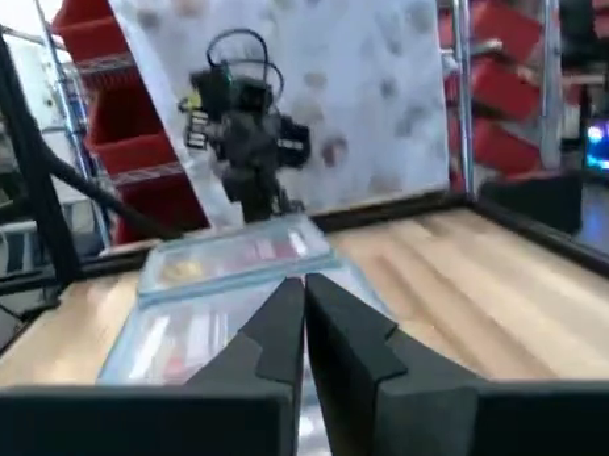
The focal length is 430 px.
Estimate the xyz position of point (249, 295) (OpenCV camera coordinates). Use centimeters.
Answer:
(-5.5, 6.6, 42.1)

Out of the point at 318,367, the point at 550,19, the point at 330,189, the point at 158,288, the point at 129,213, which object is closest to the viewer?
the point at 318,367

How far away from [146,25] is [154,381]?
1.056 meters

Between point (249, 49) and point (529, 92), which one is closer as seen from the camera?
point (249, 49)

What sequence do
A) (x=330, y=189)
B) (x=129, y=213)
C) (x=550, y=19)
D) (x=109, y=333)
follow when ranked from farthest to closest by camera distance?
(x=550, y=19), (x=330, y=189), (x=129, y=213), (x=109, y=333)

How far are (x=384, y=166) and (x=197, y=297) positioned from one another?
3.227 feet

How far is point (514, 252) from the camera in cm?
58.6

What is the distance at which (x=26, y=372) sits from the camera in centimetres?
47.4

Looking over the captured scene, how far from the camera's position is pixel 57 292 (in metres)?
0.707

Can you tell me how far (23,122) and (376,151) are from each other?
36.79 inches

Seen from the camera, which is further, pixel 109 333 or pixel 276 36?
pixel 276 36

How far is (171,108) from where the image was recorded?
1.128 metres

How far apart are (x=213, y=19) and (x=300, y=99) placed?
0.316m

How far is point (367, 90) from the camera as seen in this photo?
1.249 meters

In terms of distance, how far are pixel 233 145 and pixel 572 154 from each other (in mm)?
3593

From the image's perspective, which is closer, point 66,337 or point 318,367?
point 318,367

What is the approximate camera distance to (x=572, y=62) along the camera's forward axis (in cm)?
334.8

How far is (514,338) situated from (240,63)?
3.308ft

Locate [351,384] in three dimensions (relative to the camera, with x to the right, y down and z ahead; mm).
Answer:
(7, 25, 69)

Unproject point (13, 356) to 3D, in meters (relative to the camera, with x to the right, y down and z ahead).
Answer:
(-0.371, 0.165, 0.513)

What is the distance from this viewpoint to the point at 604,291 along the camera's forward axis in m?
0.467

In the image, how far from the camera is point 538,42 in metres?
2.540

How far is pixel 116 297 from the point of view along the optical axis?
646 millimetres
